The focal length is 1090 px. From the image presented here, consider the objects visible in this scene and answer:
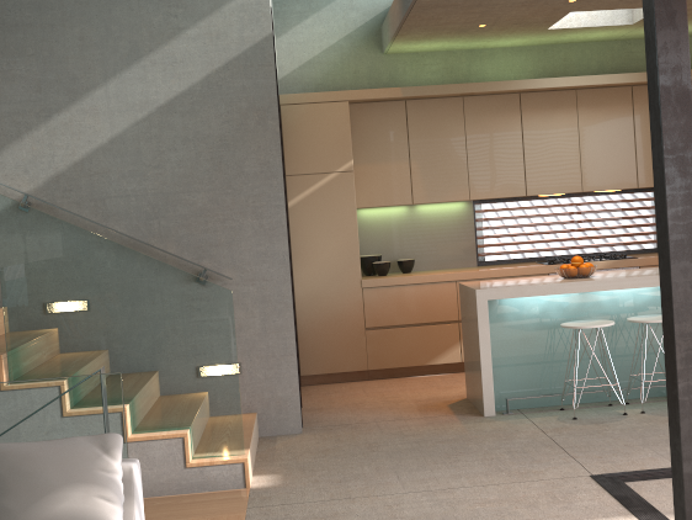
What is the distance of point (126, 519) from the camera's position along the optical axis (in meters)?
3.53

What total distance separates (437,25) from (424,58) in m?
1.47

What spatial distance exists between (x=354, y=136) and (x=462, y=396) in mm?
2656

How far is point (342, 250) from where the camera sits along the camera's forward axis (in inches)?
378

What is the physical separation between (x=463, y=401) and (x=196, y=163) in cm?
273

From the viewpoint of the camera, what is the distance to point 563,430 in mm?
6994

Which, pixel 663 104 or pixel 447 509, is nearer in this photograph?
pixel 663 104

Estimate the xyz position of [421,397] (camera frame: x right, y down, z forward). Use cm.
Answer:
(60, 109, 863)

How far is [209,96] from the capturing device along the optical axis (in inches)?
294

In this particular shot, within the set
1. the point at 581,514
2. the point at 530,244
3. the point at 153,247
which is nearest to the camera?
the point at 581,514

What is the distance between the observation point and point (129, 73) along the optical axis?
7437 mm

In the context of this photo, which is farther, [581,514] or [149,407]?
[149,407]

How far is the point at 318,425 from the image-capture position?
7810mm

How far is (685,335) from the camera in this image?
387 cm

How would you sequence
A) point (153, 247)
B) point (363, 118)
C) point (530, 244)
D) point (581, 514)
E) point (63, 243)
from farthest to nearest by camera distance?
point (530, 244), point (363, 118), point (153, 247), point (63, 243), point (581, 514)

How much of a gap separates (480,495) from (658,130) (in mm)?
2455

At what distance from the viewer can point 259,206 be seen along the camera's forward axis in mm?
7515

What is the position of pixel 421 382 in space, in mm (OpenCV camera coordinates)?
(654, 1053, 9348)

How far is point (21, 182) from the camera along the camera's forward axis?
24.4 ft

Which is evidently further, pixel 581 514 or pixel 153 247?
pixel 153 247

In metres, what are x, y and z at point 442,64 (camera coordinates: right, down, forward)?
(0.91, -1.84, 10.19)

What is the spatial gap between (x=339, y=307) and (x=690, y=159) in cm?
596

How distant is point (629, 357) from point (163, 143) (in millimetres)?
3656
